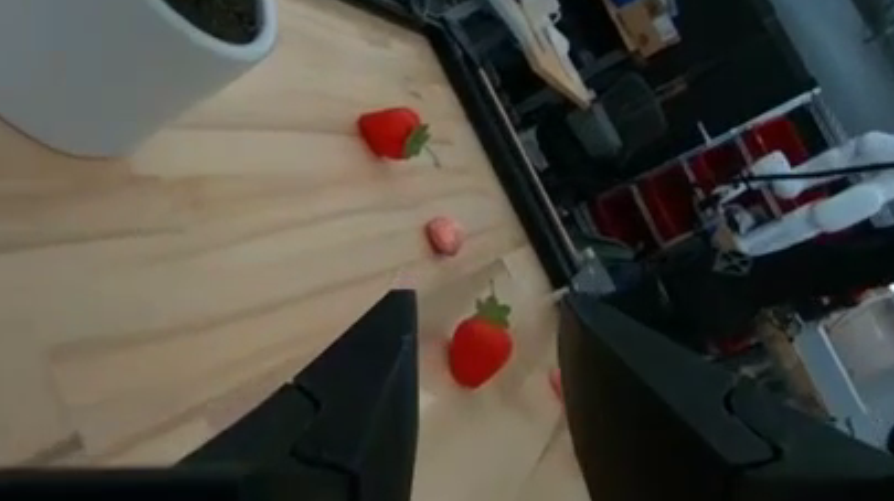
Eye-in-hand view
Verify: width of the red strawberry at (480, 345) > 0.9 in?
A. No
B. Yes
B. Yes
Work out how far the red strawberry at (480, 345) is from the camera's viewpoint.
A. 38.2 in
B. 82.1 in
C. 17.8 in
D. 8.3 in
C. 17.8 in
